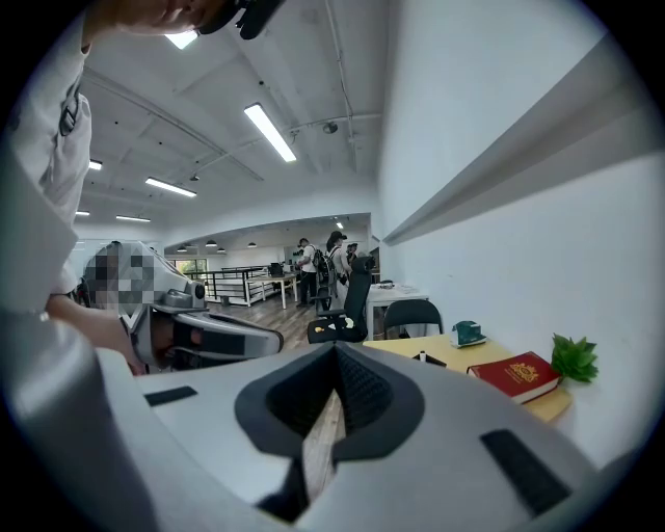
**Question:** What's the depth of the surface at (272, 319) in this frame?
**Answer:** 307.1 centimetres

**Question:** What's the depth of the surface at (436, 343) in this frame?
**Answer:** 62.0 centimetres

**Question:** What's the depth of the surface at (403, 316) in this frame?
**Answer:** 112.0 centimetres

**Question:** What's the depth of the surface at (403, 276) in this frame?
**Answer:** 219.9 centimetres

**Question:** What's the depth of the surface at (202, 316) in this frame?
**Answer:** 13.4 centimetres

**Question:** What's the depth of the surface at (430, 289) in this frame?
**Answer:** 129.0 centimetres

